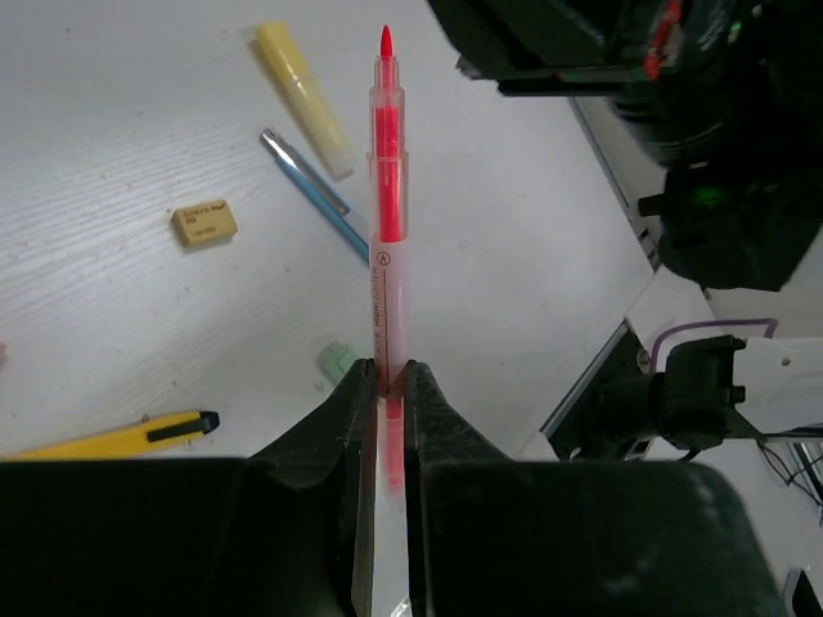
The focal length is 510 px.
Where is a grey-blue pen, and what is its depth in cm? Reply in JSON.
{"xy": [347, 221], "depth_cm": 38.1}
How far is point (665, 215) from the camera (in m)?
0.238
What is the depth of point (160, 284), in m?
0.298
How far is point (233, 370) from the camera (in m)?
0.314
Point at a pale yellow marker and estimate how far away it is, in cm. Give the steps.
Pixel: (280, 54)
Endpoints: (291, 107), (319, 91)
Size in the image = √((319 - 291)² + (107 - 91)²) = 32 px
Actual size ≈ 2.4 cm
Depth = focal length · actual size / size in the image = 510 · 2.4 / 32 = 38.2 cm
